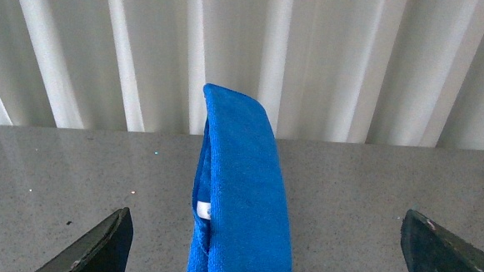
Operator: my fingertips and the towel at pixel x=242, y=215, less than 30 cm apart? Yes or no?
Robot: Yes.
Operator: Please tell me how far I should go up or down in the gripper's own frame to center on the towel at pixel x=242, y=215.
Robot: 13.7 cm down.
